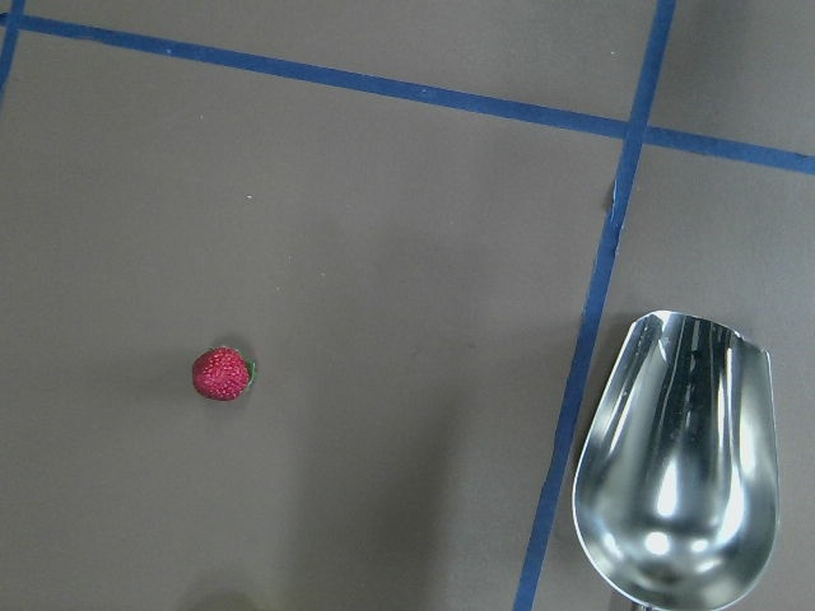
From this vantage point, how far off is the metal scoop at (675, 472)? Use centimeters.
30.9 centimeters, roughly.
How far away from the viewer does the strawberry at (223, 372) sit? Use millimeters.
Estimated at 337 millimeters.
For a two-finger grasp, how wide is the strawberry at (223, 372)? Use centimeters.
About 3.5 centimeters across.
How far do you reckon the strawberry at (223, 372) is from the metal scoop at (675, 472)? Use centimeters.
It comes to 25.3 centimeters.
